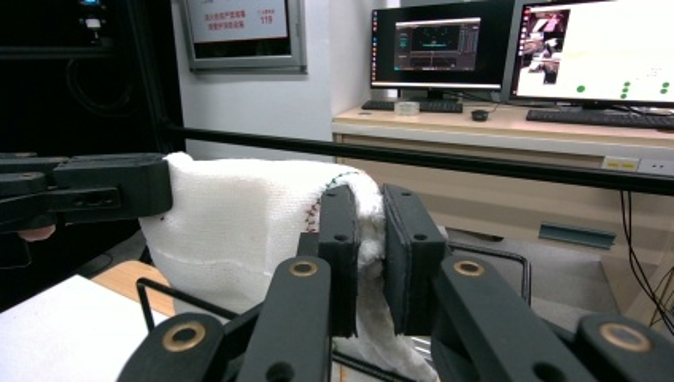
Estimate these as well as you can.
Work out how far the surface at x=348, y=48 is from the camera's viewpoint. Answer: Approx. 146.7 cm.
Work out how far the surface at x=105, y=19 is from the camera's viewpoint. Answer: Approx. 131.6 cm.
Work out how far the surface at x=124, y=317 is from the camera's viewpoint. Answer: Approx. 54.0 cm.
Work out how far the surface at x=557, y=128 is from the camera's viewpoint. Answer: Approx. 114.9 cm.
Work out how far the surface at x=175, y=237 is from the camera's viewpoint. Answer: Approx. 15.9 cm.
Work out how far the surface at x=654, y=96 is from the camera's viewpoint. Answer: Approx. 119.4 cm.
